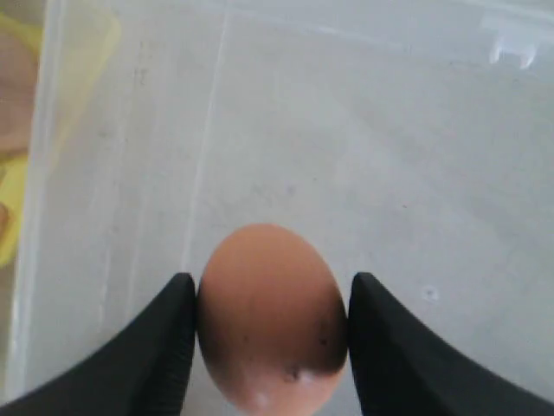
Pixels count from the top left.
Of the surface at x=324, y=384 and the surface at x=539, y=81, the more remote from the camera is the surface at x=539, y=81.
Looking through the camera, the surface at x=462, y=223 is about 19.8 cm away.
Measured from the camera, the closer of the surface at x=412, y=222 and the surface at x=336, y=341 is the surface at x=336, y=341.
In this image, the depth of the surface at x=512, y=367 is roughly 19.9 cm.
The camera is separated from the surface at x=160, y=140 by 20.8 cm.
